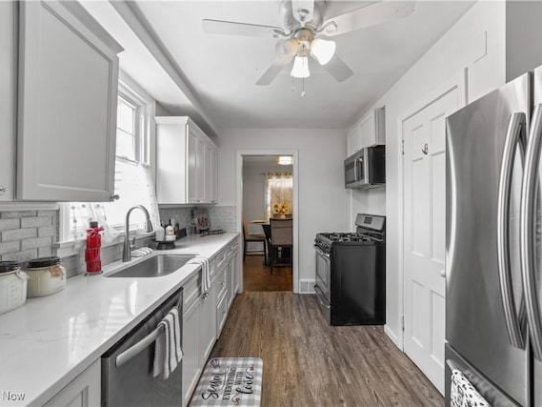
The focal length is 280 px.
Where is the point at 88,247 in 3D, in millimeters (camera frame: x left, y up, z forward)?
(1061, -254, 1672)

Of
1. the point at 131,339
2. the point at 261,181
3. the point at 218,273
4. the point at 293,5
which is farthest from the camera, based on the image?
the point at 261,181

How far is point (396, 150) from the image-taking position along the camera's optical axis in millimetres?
2644

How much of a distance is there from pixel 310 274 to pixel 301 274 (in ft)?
0.43

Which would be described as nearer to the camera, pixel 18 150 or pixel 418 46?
pixel 18 150

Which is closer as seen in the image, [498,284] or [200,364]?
[498,284]

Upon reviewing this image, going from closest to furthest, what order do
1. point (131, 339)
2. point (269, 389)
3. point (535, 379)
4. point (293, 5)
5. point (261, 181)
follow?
point (535, 379) < point (131, 339) < point (293, 5) < point (269, 389) < point (261, 181)

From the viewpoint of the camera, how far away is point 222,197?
4.30m

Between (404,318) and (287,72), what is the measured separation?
2.40 meters

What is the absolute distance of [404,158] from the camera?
2.50 meters

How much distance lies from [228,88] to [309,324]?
261 cm

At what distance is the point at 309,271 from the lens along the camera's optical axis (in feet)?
13.8

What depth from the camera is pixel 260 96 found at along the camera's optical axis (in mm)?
3046

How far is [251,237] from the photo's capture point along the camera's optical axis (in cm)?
679

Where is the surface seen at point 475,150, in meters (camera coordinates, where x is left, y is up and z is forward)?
(-0.77, 0.20, 1.06)

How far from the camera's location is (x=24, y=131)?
94 cm

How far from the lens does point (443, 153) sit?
1.89m

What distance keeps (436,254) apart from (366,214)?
5.70 ft

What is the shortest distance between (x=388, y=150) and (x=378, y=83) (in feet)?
2.13

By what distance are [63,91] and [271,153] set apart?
3268 mm

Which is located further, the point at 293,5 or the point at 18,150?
the point at 293,5

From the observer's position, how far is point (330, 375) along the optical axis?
217cm

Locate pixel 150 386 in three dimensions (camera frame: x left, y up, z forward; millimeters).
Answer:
(501, -758, 1189)
